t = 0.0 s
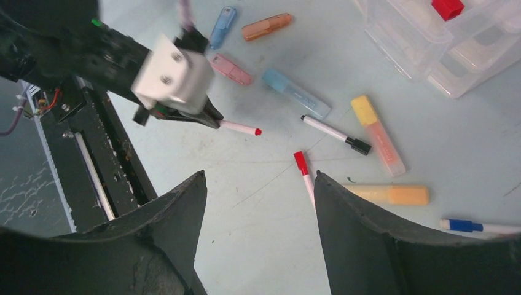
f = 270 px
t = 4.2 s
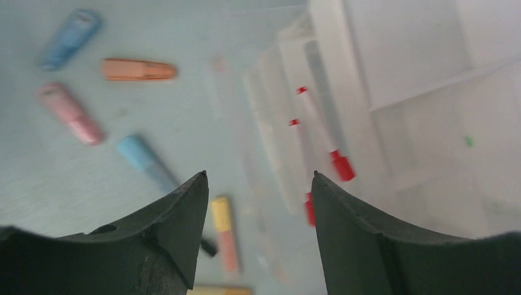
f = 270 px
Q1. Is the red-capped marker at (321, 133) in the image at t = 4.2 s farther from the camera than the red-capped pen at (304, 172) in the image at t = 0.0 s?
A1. no

